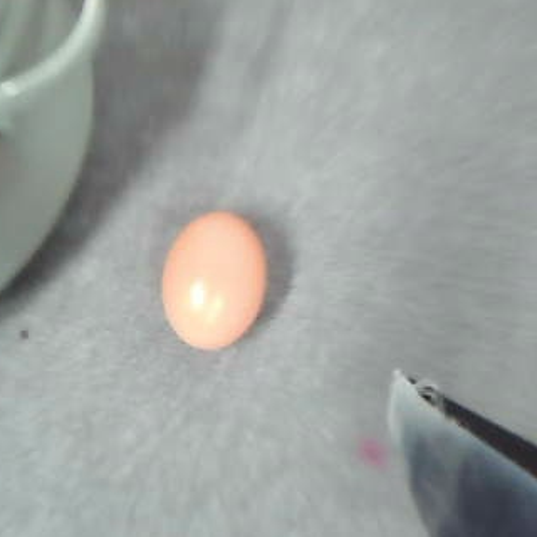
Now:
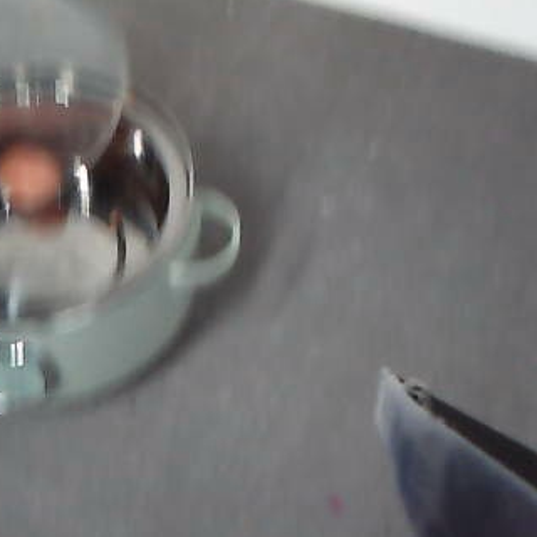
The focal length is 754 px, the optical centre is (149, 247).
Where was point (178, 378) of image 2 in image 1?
[91, 270]
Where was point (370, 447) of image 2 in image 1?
[419, 327]
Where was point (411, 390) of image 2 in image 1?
on the gripper
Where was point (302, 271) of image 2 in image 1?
[274, 53]
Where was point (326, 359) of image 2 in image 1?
[328, 193]
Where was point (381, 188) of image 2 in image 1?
out of view
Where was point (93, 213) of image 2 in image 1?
out of view
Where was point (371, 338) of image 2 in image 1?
[402, 140]
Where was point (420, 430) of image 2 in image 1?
on the gripper
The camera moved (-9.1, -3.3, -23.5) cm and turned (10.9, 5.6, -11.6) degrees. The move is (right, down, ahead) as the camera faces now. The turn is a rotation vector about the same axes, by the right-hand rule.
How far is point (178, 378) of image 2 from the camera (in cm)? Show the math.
Same point in image 1: (91, 270)
Lens distortion: small
Without the rotation = (91, 270) rotated by (-10.9, -5.6, 11.6) degrees = (-4, 396)
Disparity in x = -4 − 178 = -182 px
Pixels from centre = -4 − 149 = -153 px
Depth = (focal length × move right − pixels from centre × move ahead) / disparity = (754 × (-9.1) − (-153) × (-23.5)) / (-182) = (-6861.4 − 3595.5) / (-182) = -10456.9 / (-182) = 57.5 cm
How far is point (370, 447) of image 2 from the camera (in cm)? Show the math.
Same point in image 1: (419, 327)
Lens distortion: small
Without the rotation = (419, 327) rotated by (-10.9, -5.6, 11.6) degrees = (313, 519)
Disparity in y = 519 − 447 = 72 px
Pixels from centre = 519 − 247 = 272 px
Depth = (focal length × move down − pixels from centre × move ahead) / disparity = (754 × (-3.3) − 272 × (-23.5)) / 72 = (-2488.2 − (-6392)) / 72 = 3903.8 / 72 = 54.2 cm
